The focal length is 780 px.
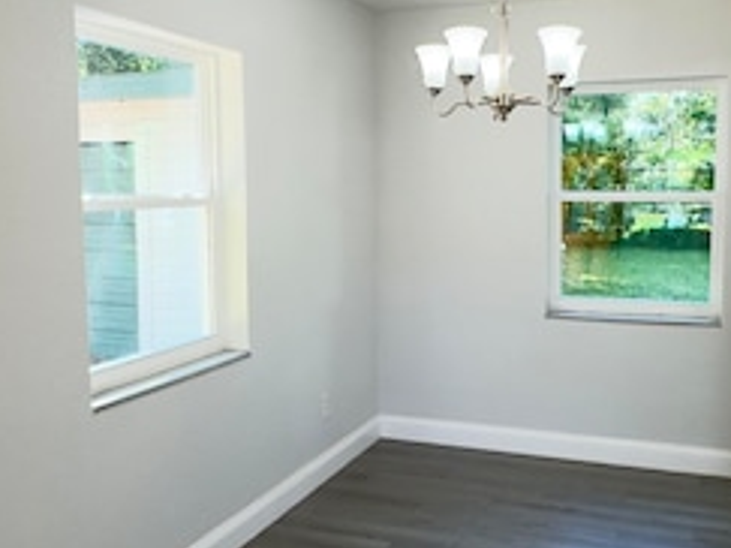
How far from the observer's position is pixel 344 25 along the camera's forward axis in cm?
409

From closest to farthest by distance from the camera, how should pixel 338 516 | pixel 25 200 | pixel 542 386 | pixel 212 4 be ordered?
pixel 25 200 < pixel 212 4 < pixel 338 516 < pixel 542 386

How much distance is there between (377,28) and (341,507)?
8.51 ft

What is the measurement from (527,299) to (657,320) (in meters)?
0.69

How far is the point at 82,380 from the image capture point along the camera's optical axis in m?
2.52

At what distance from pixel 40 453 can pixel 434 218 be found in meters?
2.62

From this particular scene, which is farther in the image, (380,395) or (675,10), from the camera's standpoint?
(380,395)

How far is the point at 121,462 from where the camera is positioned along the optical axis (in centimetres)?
268

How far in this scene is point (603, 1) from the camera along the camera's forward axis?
12.9 ft

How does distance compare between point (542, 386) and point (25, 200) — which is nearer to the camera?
point (25, 200)

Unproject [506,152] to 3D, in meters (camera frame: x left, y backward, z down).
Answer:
(-0.79, -4.24, -0.68)

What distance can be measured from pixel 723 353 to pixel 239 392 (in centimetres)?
244

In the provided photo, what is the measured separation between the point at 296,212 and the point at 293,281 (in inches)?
12.9

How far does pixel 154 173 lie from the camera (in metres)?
3.06

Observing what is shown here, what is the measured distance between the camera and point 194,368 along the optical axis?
3.09m

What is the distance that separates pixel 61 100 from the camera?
2.38 metres

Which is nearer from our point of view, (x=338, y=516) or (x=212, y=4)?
(x=212, y=4)

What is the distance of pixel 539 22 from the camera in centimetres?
409

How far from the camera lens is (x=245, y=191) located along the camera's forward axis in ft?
10.9

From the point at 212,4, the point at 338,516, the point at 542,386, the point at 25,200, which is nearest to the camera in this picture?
the point at 25,200

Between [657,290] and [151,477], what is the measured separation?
9.00ft

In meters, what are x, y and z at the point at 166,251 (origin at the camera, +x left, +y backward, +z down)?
(0.77, -3.12, -0.09)

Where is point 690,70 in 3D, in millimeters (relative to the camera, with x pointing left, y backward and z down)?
(-1655, -3822, -1031)
